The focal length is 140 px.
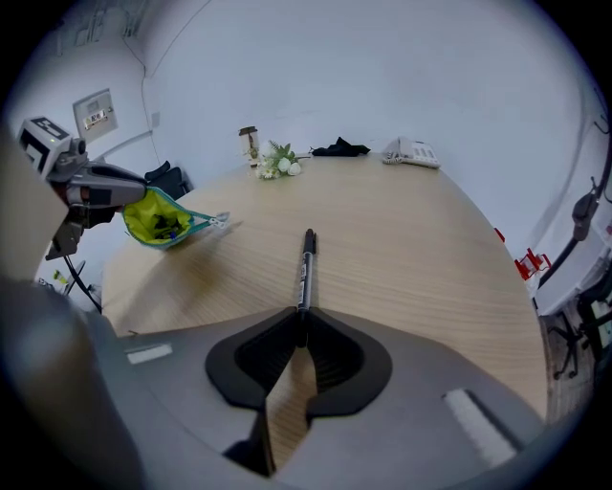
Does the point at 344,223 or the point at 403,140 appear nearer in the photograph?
the point at 344,223

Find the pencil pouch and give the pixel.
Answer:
(157,220)

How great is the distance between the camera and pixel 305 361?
9.2 centimetres

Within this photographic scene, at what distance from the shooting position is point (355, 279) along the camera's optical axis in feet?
0.465

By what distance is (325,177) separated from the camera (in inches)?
15.14

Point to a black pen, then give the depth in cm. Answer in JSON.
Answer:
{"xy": [305, 274], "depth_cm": 13.7}

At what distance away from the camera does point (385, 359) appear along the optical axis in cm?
4.5

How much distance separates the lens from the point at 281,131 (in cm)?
71.2

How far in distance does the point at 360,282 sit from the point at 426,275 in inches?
3.06

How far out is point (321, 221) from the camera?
0.746 feet

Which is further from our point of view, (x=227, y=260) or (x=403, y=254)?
(x=227, y=260)

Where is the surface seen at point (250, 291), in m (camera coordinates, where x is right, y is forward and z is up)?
(-0.061, 0.147, -0.055)

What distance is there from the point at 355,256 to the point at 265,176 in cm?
38.2

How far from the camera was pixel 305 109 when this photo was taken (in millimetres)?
591

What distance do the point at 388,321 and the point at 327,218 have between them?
0.167 metres

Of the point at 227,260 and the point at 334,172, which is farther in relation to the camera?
the point at 334,172

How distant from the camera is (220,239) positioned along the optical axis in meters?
0.228

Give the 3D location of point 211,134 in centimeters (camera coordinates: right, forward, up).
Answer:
(-74.8, 87.6, 84.2)

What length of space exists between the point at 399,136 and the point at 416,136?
8.1 centimetres
